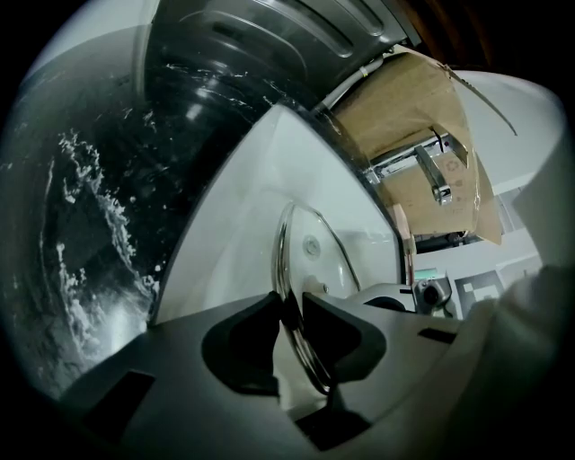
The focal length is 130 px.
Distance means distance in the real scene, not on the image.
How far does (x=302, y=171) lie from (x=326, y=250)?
0.20 metres

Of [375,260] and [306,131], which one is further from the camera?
[375,260]

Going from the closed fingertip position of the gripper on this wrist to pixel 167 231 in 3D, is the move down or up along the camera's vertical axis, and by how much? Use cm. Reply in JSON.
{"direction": "up", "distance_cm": 5.2}

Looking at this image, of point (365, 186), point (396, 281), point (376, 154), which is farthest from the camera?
point (396, 281)

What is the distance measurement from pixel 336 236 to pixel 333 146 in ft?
0.81

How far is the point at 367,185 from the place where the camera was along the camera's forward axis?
21.5cm

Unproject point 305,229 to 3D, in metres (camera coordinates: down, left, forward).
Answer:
(0.003, -0.039, 0.301)

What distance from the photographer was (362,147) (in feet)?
0.85

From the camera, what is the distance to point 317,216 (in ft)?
1.03

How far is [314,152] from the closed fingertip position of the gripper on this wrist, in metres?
0.19

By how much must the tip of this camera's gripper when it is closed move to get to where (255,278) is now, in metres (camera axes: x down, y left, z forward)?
(0.015, 0.051, 0.065)

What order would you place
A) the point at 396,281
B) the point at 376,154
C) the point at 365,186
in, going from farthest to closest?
the point at 396,281, the point at 376,154, the point at 365,186

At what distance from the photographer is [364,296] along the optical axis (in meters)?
0.14

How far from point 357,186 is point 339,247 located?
0.19 m

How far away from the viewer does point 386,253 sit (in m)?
0.33

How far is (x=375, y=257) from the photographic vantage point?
341mm

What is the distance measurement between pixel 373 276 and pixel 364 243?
95mm

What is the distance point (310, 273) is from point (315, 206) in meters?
0.15

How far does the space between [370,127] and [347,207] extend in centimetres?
18.6

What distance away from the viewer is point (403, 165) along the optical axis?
20.5 cm

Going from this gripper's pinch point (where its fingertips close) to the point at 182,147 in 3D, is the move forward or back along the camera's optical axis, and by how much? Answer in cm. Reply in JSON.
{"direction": "back", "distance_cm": 6.5}

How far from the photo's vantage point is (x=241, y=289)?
0.15m

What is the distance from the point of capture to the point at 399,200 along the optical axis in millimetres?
341

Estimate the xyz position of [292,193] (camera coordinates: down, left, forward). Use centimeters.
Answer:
(-6.9, -1.0, 26.3)

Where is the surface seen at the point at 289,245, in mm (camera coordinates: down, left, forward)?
(33, -4, 256)

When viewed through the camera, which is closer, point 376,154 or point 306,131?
point 306,131

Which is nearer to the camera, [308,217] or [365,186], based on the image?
[365,186]
